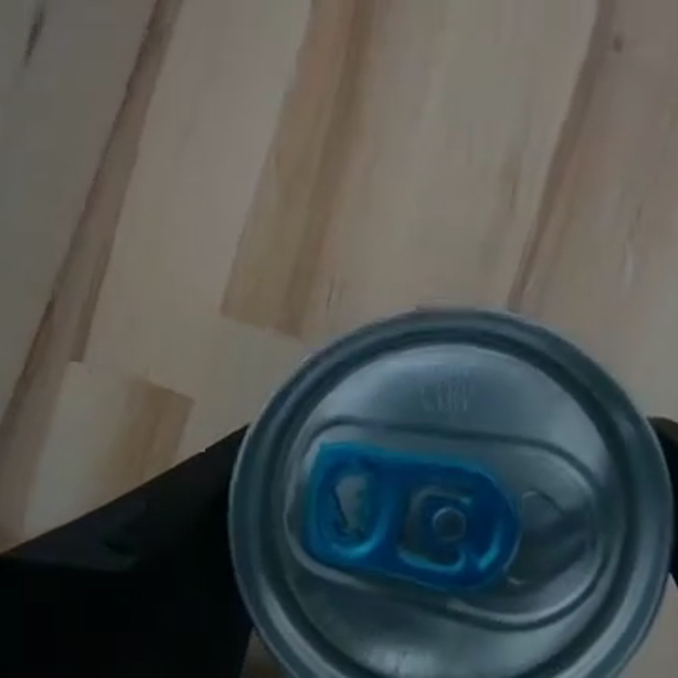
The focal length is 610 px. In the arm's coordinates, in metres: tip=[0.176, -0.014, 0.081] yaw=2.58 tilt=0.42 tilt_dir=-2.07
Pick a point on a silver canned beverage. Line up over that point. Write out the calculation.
Silver canned beverage: at (451, 515)
Spot straight below the gripper: (476, 450)
Error right in the image: about -0.005 m
Error up in the image: about -0.005 m
Image right, in the arm's axes = (cos(yaw), sin(yaw)) = (cos(2.58), sin(2.58)) = (-0.846, 0.533)
Image up, in the arm's axes = (-sin(yaw), cos(yaw)) = (-0.533, -0.846)
Move = error right * image right + error up * image up = -0.005 * (-0.846, 0.533) + (-0.005) * (-0.533, -0.846) = (0.007, 0.002) m
Target = tip + move = (0.176, -0.014) + (0.007, 0.002) = (0.183, -0.012) m
Distance to move = sqrt(0.007^2 + 0.002^2) = 0.007 m
Lined up to begin with (within 0.02 m)? 0.007 < 0.02, so yes
